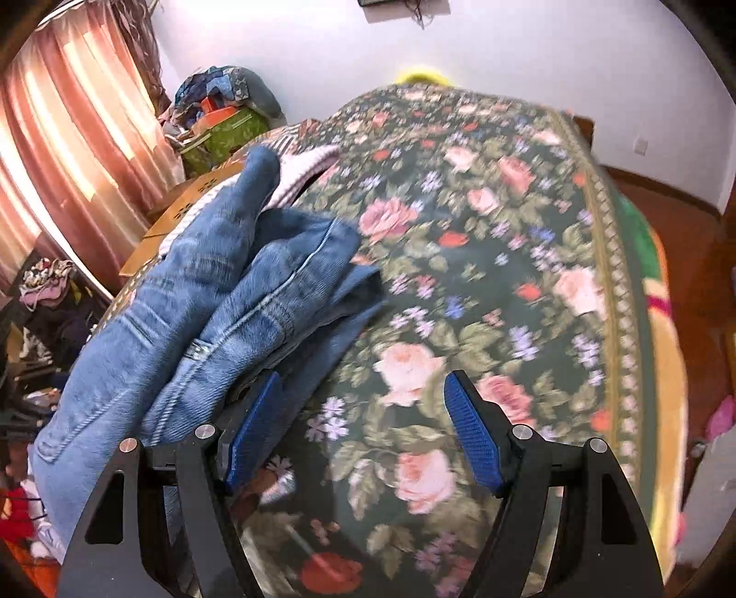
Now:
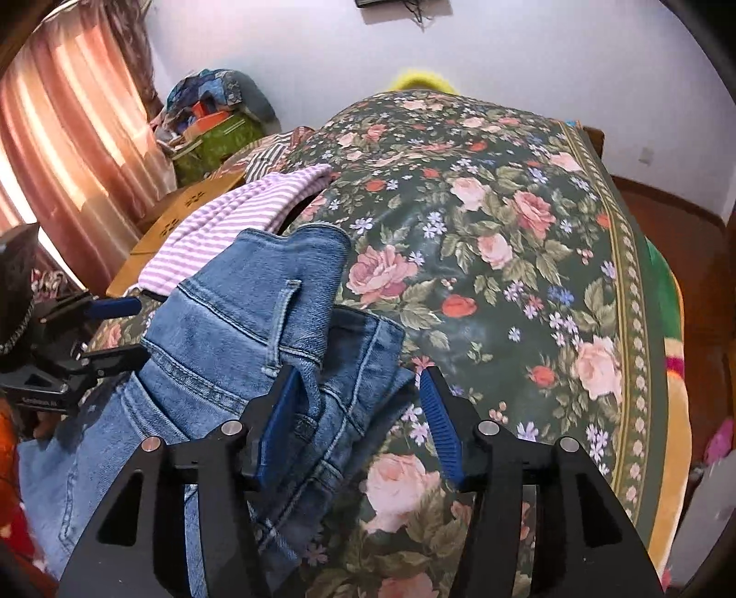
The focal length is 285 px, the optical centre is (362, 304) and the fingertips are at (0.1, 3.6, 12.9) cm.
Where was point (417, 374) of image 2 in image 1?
[420, 287]
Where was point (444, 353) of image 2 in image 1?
[443, 273]
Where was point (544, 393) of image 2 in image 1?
[530, 306]
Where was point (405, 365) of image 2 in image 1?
[407, 283]
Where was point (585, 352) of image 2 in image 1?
[566, 277]
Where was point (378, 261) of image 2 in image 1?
[385, 210]
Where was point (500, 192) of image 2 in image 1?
[487, 158]
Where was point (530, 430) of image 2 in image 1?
[523, 333]
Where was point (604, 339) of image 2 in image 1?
[585, 269]
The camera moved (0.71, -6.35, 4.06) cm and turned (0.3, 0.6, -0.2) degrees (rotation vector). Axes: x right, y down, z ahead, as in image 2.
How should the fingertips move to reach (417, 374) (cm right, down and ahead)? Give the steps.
Same point in image 1: (420, 287)
Lens distortion: small
Corrected for the turn = (420, 287) rotated by (-0.3, -0.6, 0.2) degrees = (417, 289)
Parallax in y = 289 − 374 = -85 px
Pixels from centre = 289 − 304 = -15 px
Depth = (focal length × move down − pixels from centre × move ahead) ÷ parallax = (285 × (-6.35) − (-15) × 4.06) ÷ (-85) = (-1809.75 − (-60.9)) ÷ (-85) = -1748.85 ÷ (-85) = 20.6 cm
Right of the camera ≈ 4.1 cm
Down from the camera ≈ 5.2 cm
Offset = (right, down, depth) − fingertips = (4.1, 5.2, 20.6) − (0.1, 3.6, 12.9) = (4.0, 1.6, 7.7) cm
Between the fingers? no
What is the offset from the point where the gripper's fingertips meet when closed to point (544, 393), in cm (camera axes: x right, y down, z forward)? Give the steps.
Same point in image 1: (530, 306)
Lens distortion: too large to triangulate
Estimated depth ≈ 17.0 cm
Right of the camera ≈ 13.3 cm
Down from the camera ≈ 6.5 cm
Offset = (right, down, depth) − fingertips = (13.3, 6.5, 17.0) − (0.1, 3.6, 12.9) = (13.2, 2.9, 4.1) cm
Between the fingers? no
